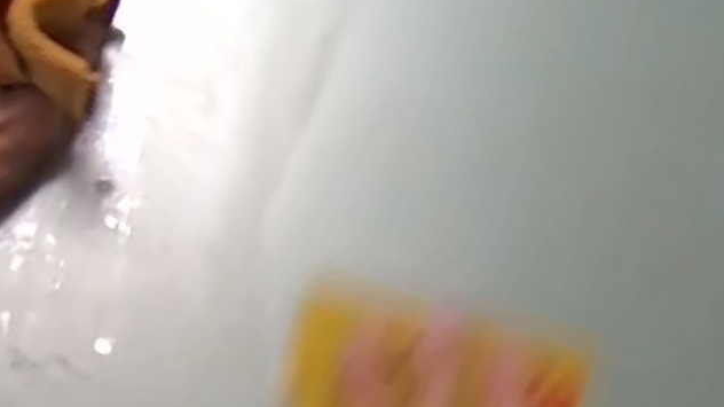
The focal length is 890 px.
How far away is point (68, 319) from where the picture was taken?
0.34m

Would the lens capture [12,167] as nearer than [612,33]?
Yes

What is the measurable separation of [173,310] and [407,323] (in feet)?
0.31

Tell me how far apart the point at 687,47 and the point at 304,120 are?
0.635ft

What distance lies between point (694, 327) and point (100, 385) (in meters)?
0.25

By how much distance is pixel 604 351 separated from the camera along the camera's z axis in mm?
390

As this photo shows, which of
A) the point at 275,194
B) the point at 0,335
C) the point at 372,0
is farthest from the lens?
the point at 372,0

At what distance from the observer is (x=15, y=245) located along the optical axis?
1.130 feet

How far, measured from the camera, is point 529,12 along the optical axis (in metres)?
0.46

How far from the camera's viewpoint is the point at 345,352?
1.161 feet

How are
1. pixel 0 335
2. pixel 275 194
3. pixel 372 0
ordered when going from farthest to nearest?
pixel 372 0 → pixel 275 194 → pixel 0 335

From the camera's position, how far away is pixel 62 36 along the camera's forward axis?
345mm

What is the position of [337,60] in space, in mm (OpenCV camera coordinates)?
(-13, -66, 418)

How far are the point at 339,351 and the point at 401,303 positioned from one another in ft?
0.11

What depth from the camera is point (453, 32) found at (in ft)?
1.47

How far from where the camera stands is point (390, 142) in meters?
0.42

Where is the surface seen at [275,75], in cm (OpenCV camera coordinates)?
(-4.0, -5.8, 40.4)

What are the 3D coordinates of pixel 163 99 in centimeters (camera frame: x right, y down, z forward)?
(-8.7, -4.6, 38.1)

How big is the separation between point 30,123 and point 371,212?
0.15 m

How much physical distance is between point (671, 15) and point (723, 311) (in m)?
0.15

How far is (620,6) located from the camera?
1.556ft

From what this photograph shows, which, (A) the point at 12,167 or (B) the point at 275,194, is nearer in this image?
(A) the point at 12,167
